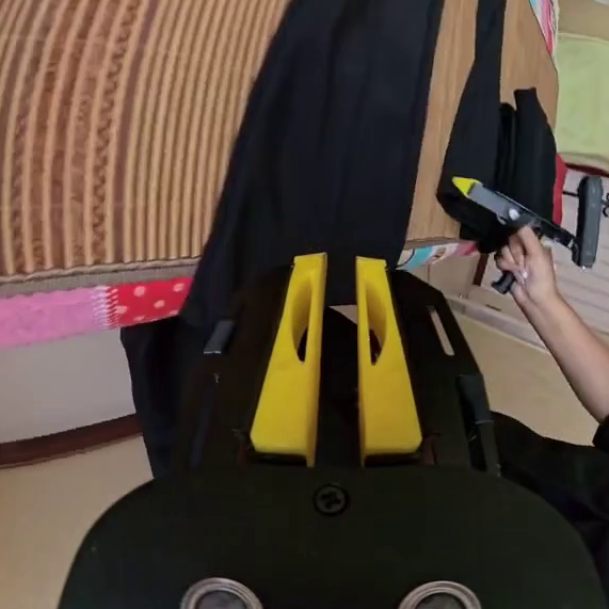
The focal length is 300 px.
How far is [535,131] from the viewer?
36.6cm

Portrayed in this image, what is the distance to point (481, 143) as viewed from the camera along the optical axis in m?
0.341

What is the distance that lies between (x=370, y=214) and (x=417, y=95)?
0.434 ft

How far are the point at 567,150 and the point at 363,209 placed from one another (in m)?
1.926

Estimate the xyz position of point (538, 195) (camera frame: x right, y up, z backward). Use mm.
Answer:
(439, 196, -428)

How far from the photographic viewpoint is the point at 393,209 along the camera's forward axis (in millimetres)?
271

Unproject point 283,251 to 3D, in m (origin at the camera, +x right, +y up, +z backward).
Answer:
(-0.016, 0.040, -0.223)

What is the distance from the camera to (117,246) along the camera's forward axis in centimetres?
15.6

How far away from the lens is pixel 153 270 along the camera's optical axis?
0.176m

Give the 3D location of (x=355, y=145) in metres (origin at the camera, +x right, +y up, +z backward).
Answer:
(0.041, 0.131, -0.224)

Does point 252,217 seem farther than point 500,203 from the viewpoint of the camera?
No

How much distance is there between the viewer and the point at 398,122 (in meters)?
0.233

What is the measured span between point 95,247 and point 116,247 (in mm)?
13

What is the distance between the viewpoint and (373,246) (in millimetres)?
278

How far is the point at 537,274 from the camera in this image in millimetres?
310

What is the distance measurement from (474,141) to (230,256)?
1.211ft

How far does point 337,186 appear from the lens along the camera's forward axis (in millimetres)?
229

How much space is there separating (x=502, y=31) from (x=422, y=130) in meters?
0.355

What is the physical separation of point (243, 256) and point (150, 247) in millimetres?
63
